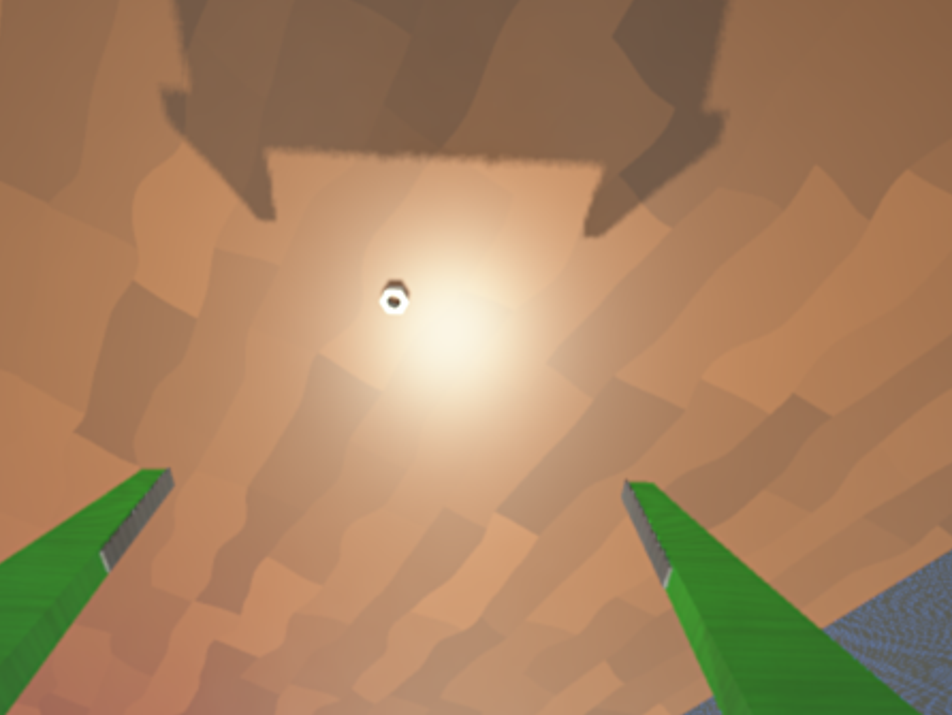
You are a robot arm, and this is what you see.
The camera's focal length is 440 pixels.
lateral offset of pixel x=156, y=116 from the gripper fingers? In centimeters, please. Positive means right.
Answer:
-9.1
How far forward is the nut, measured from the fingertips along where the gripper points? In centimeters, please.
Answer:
8.2
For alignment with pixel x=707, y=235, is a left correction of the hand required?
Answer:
no
